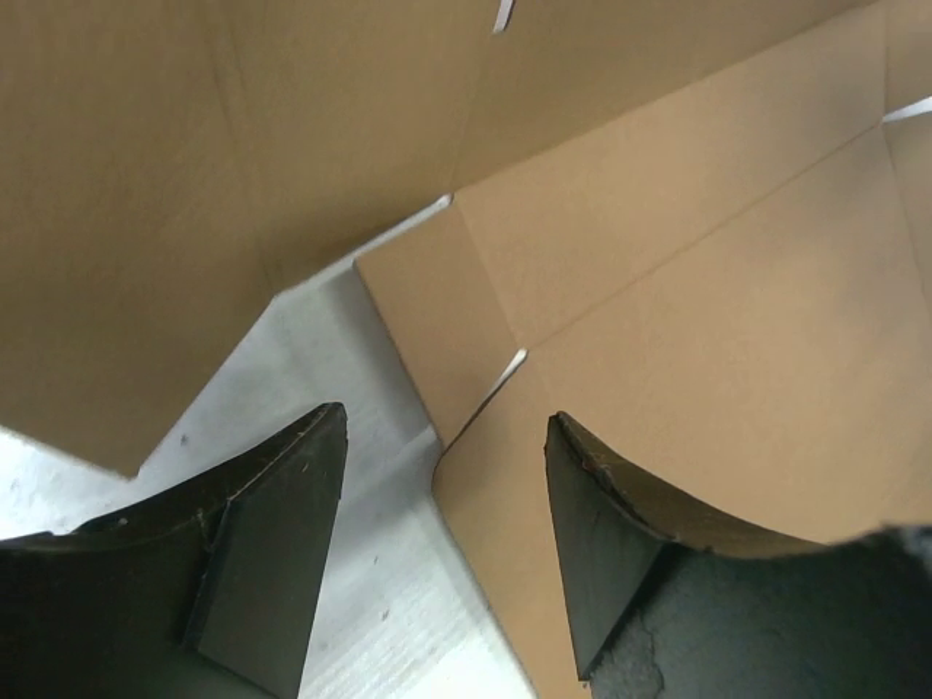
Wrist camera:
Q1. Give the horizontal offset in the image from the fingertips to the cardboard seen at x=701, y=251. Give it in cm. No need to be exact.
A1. 11 cm to the right

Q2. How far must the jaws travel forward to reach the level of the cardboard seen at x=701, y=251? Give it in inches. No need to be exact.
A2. 4 in

